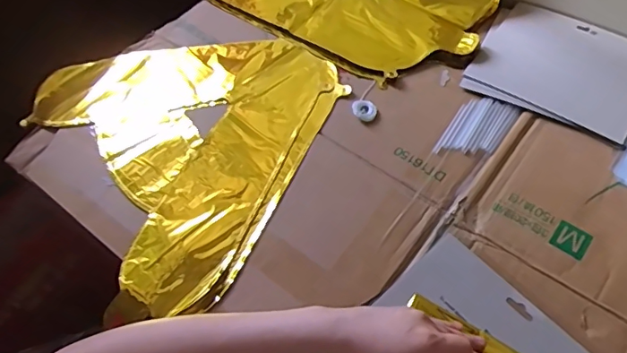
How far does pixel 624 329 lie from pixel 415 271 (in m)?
0.20

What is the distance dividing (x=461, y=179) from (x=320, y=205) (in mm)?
160

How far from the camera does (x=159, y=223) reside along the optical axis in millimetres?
565

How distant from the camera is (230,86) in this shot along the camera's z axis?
663mm

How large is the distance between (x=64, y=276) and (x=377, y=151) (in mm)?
831

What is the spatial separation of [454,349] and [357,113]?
1.006ft

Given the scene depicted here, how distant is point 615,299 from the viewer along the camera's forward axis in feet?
1.59

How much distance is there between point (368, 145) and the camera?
0.60 meters

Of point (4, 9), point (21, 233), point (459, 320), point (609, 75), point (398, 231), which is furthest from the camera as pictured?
point (21, 233)

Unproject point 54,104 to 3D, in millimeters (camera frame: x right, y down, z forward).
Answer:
(-355, -99, 699)

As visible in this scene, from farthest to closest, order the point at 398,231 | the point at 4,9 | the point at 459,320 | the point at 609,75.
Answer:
the point at 4,9
the point at 609,75
the point at 398,231
the point at 459,320

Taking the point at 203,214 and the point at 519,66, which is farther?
the point at 519,66

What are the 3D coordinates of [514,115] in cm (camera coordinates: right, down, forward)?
(24.0, -7.3, 61.1)

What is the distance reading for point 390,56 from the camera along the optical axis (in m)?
0.67

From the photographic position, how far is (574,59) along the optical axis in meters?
0.64

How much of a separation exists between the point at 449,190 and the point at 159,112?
1.196ft

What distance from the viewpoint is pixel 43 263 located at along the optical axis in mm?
1092

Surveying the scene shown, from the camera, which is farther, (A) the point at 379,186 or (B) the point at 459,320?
(A) the point at 379,186

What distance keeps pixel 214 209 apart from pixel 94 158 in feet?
0.58

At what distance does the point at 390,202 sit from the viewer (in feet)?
1.83

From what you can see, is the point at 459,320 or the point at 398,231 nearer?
the point at 459,320

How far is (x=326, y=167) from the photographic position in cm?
58.8

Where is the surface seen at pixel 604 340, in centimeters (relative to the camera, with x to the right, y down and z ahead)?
(26.6, 15.0, 46.8)
